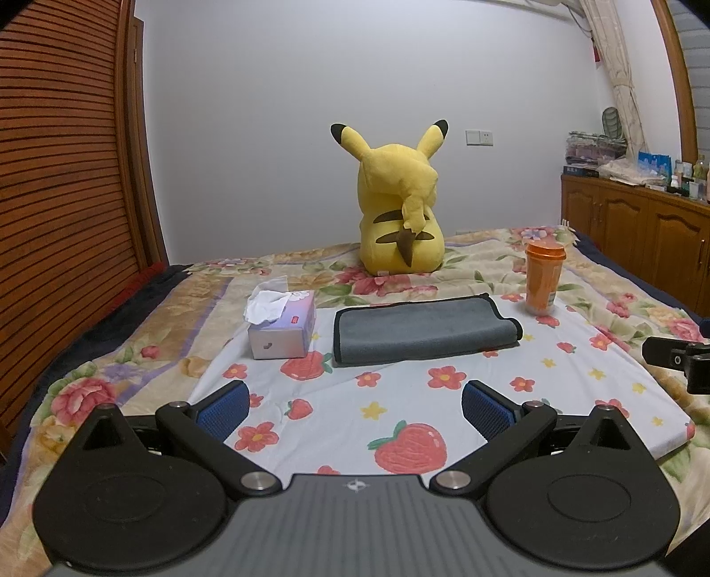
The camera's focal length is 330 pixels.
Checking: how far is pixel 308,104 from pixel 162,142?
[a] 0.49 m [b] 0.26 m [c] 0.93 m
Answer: c
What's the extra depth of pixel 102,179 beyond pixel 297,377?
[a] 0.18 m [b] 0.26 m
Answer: a
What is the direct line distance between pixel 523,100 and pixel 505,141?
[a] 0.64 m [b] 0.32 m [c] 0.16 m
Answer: b
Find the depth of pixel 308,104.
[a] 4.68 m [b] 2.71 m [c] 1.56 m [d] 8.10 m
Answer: c
